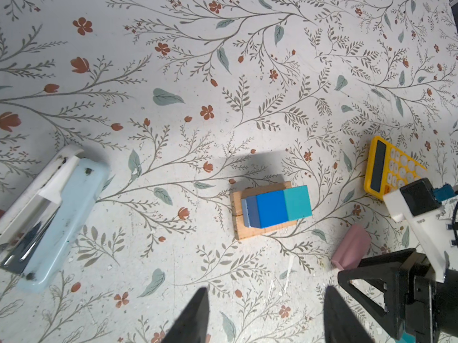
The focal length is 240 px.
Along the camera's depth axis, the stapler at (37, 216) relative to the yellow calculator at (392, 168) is closer.
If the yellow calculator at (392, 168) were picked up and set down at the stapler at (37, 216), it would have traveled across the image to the left.
